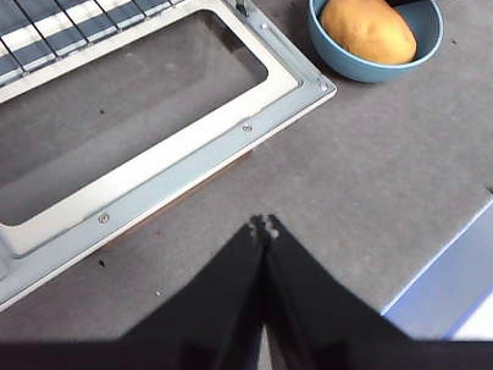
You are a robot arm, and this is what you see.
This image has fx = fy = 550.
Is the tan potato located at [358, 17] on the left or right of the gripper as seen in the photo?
I'm going with right.
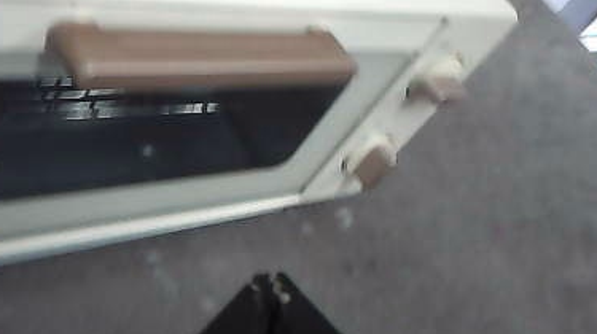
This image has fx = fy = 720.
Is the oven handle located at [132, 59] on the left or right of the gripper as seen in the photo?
I'm going with left.
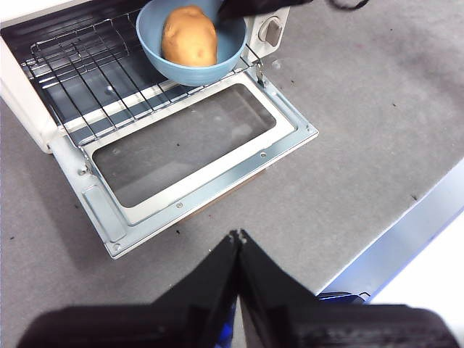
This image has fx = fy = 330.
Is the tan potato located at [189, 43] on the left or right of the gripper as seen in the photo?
I'm going with left.
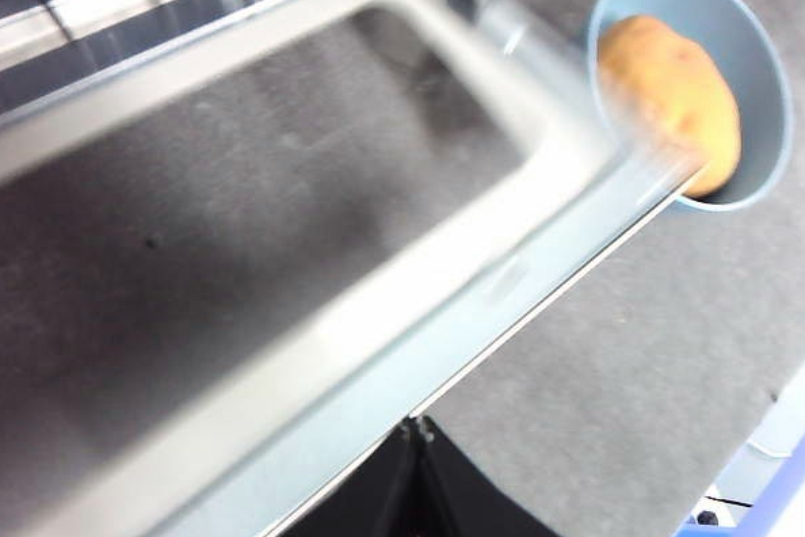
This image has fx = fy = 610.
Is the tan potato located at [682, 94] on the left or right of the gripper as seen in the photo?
I'm going with right.
